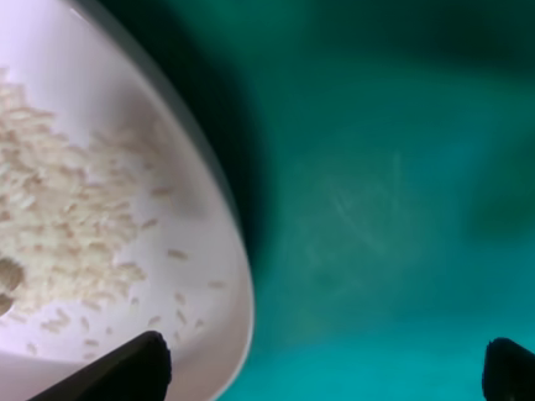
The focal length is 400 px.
[request] to reach the white plate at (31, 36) the gripper should move how much each direction in its frame
A rough figure will do.
[reply] left by 6 cm, up by 7 cm, forward by 2 cm
